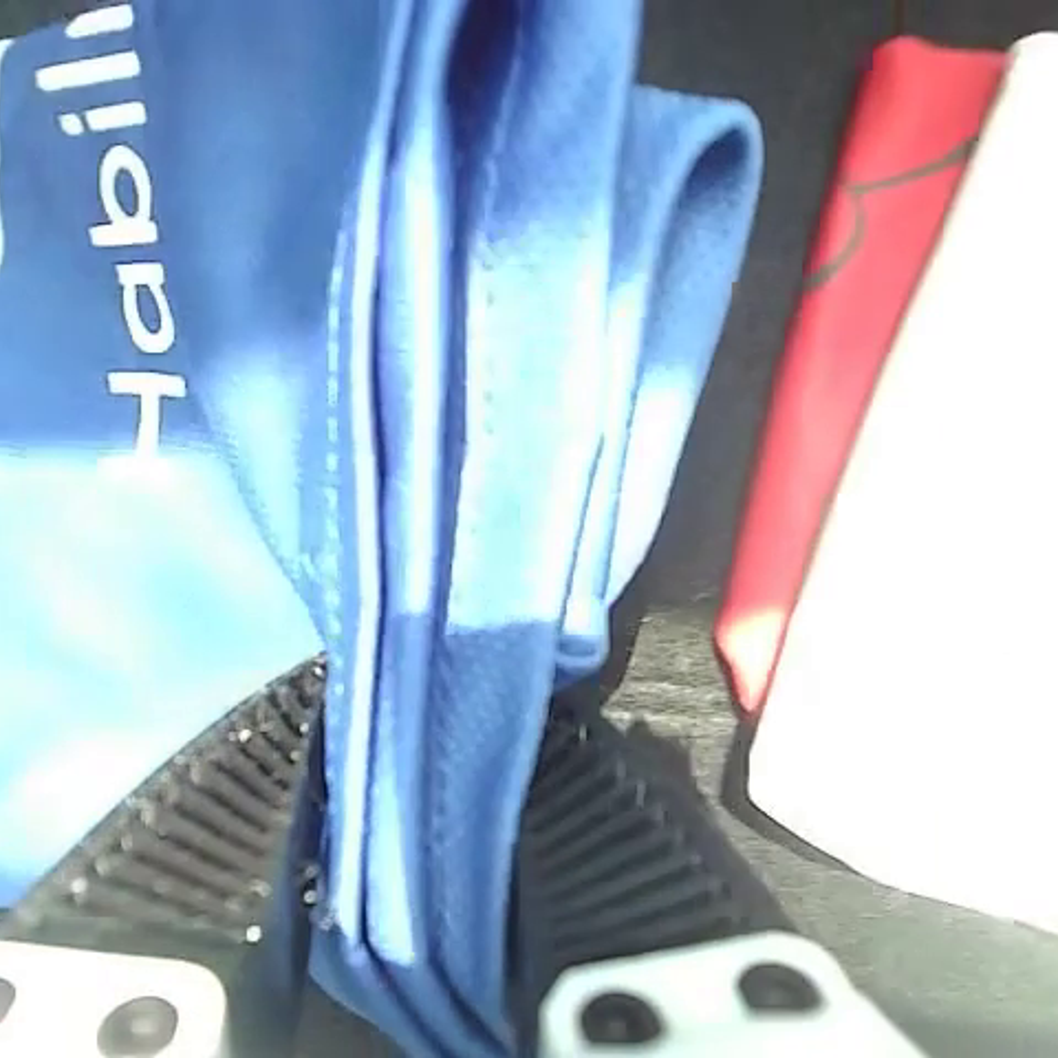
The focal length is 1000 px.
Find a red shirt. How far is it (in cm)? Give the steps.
Pixel: (858, 331)
Endpoints: (716, 643), (943, 48)
Apparent size = √((943 - 716)² + (643 - 48)²) = 637 px
Physical size ≈ 12.2 cm
Distance = focal length × physical size / apparent size = 1000 × 12.2 / 637 = 19.2 cm
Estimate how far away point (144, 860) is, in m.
0.09
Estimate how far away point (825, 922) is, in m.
0.24
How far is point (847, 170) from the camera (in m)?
0.19
